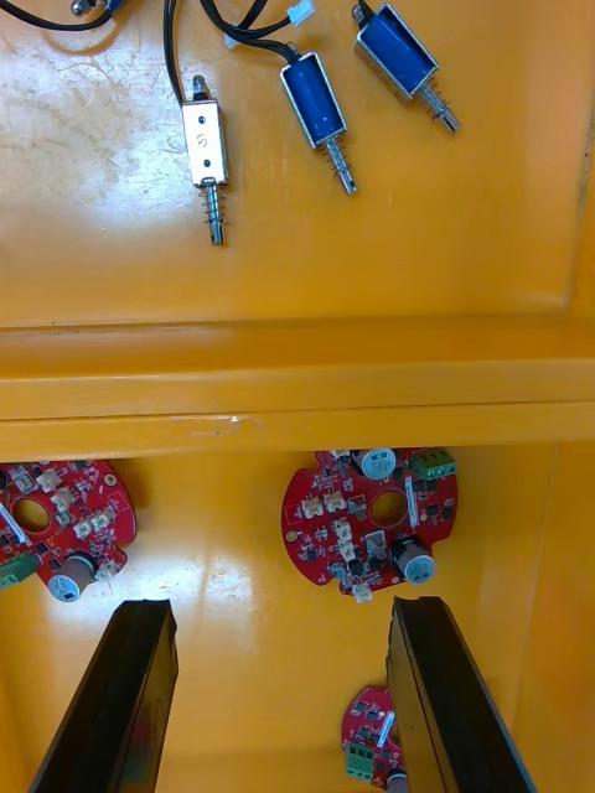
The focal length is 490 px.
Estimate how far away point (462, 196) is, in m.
0.21
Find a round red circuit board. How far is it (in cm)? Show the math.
Pixel: (372, 716)
Edges: (342, 745), (393, 734)
Apparent span = √((393 - 342)² + (745 - 734)²) = 52 px
True span ≈ 3.2 cm
Distance = focal length × true span / apparent span = 490 × 3.2 / 52 = 30.2 cm
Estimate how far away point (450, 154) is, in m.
0.20
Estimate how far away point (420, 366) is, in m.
0.16
